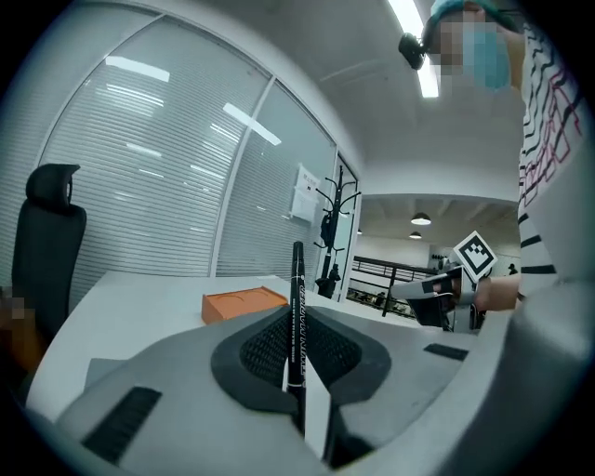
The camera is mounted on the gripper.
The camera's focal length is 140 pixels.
Report the depth value at the black marker pen near (297,279). [inches] -> 4.4 inches
Please verify whether the lens is less than 20 inches from the spot at pixel (244,197). True or false? -> False
Is it more than 88 inches from the camera to the spot at pixel (257,202)? True or false? -> False
